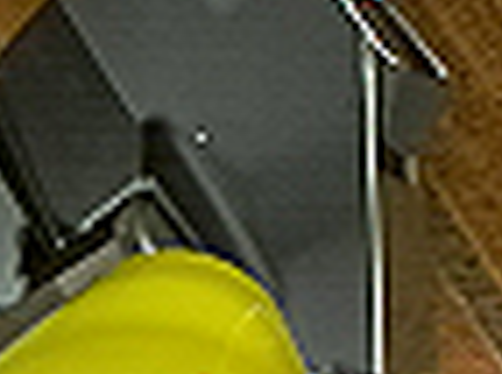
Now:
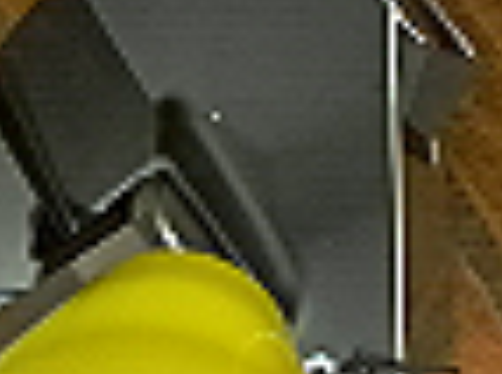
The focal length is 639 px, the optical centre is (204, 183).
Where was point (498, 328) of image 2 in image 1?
[480, 342]
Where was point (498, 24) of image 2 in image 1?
[477, 47]
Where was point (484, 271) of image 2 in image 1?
[464, 287]
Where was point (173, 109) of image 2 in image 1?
[156, 130]
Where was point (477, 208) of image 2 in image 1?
[458, 225]
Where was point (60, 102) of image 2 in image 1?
[47, 122]
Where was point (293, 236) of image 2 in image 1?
[274, 253]
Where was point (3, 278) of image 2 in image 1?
out of view
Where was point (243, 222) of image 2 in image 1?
[225, 239]
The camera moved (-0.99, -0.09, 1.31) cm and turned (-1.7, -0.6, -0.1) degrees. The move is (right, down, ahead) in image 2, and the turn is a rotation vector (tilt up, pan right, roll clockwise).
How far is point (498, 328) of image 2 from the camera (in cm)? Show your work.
Match in image 1: (480, 342)
Lens distortion: small
Without the rotation = (480, 342) rotated by (1.7, 0.6, 0.1) degrees = (486, 323)
Disparity in x = 486 - 498 = -12 px
Pixels from centre = 486 - 204 = 282 px
Depth = (focal length * move right - pixels from centre * move ahead) / disparity = (639 * (-0.99) - 282 * 1.31) / (-12) = (-632.61 - 369.42) / (-12) = -1002.03 / (-12) = 83.5 cm
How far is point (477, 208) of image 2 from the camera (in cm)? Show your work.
Match in image 1: (458, 225)
Lens distortion: small
Without the rotation = (458, 225) rotated by (1.7, 0.6, 0.1) degrees = (465, 207)
Disparity in x = 465 - 477 = -12 px
Pixels from centre = 465 - 204 = 261 px
Depth = (focal length * move right - pixels from centre * move ahead) / disparity = (639 * (-0.99) - 261 * 1.31) / (-12) = (-632.61 - 341.91) / (-12) = -974.52 / (-12) = 81.2 cm
